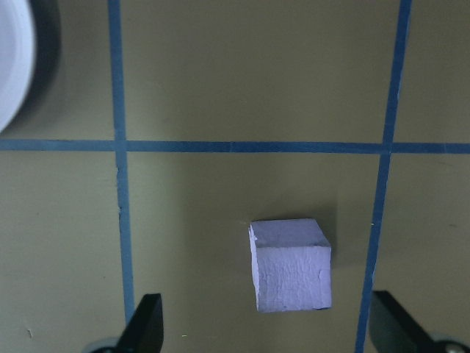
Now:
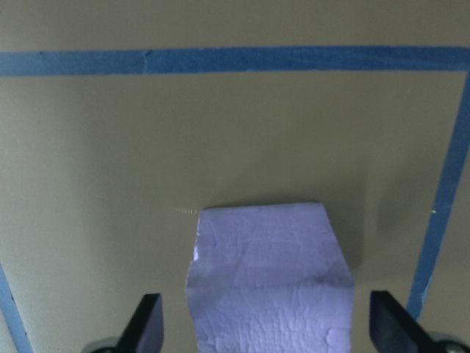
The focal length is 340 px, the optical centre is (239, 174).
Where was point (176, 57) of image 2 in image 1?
[246, 145]
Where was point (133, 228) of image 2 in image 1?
[212, 232]
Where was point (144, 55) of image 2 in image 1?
[231, 144]
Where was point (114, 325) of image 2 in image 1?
[191, 296]
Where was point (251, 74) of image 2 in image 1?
[280, 153]
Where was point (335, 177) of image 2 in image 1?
[320, 205]
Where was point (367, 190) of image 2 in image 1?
[337, 212]
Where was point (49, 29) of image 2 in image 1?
[188, 131]
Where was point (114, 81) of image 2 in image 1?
[214, 155]
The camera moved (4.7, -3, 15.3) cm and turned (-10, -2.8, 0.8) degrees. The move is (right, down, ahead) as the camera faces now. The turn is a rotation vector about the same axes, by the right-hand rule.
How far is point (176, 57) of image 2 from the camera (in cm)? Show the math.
In image 1: (246, 145)
Lens distortion: small
Corrected for the turn = (246, 145) rotated by (10, 2.8, -0.8) degrees = (262, 83)
Parallax in x = 262 - 176 = 86 px
Pixels from centre = 262 - 239 = 23 px
Depth = (focal length * move right - pixels from centre * move ahead) / parallax = (340 * 4.7 - 23 * 15.3) / 86 = (1598 - 351.9) / 86 = 1246.1 / 86 = 14.5 cm
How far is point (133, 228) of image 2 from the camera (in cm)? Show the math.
In image 1: (212, 232)
Lens distortion: small
Corrected for the turn = (212, 232) rotated by (10, 2.8, -0.8) degrees = (229, 172)
Parallax in x = 229 - 133 = 96 px
Pixels from centre = 229 - 239 = -10 px
Depth = (focal length * move right - pixels from centre * move ahead) / parallax = (340 * 4.7 - (-10) * 15.3) / 96 = (1598 - (-153)) / 96 = 1751 / 96 = 18.2 cm
